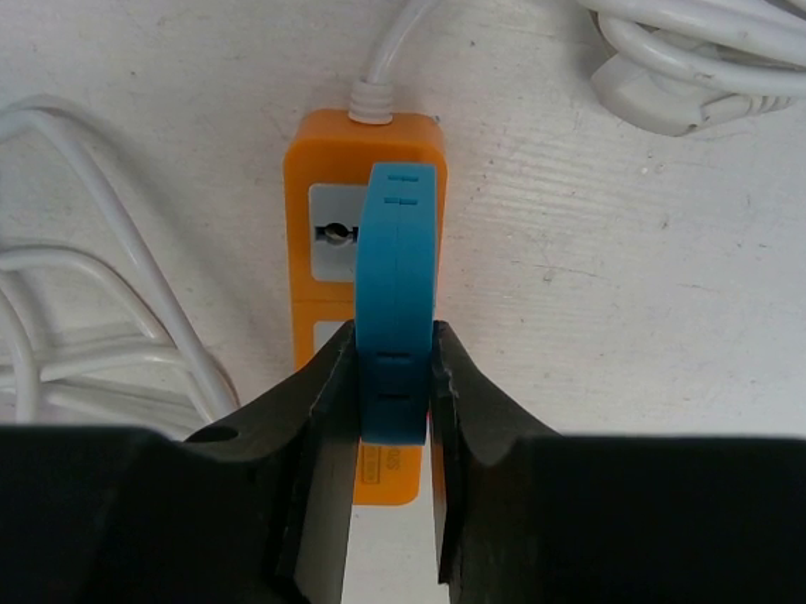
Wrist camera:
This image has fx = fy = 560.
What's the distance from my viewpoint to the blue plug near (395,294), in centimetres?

About 11.5 centimetres.

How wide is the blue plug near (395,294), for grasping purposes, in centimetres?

I'd put it at 1.6 centimetres.

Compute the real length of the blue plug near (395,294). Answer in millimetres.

Maybe 69 millimetres.

